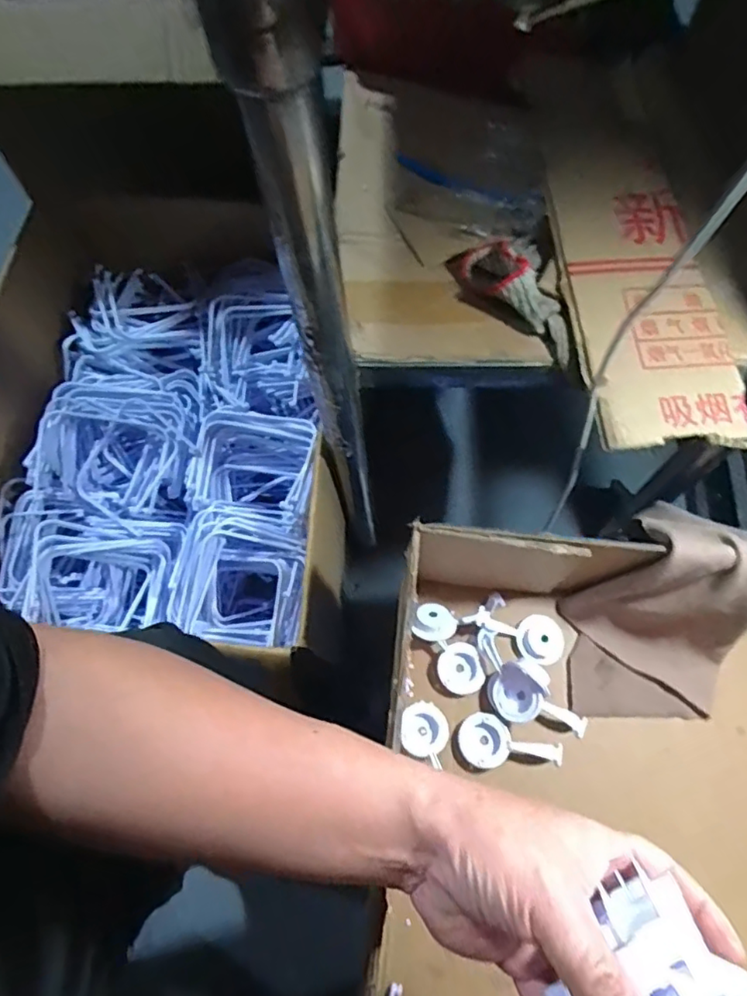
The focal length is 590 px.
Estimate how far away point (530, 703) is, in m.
0.46
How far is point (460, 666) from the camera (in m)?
0.49
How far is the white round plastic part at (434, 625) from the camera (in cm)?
51.4
